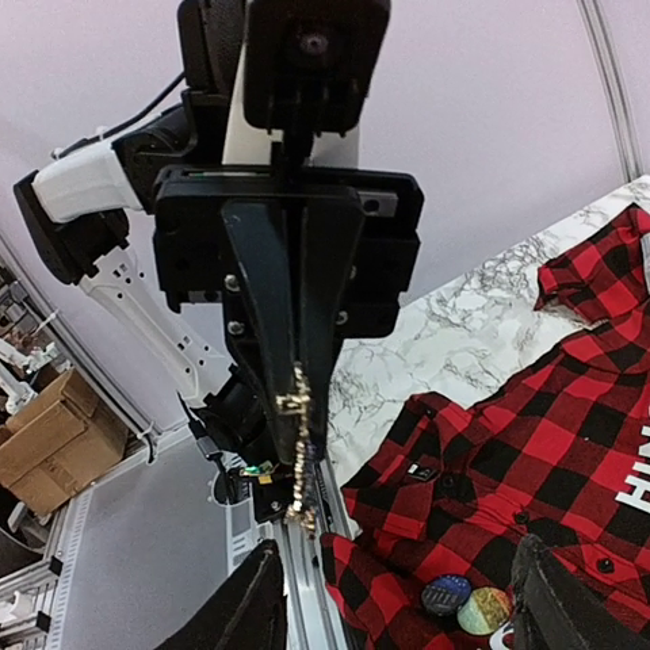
the garment at <616, 452> sideways distance from gripper ... right by 20.4cm
the garment at <616, 452> depth along approach from the jaw tips ... 22.7cm
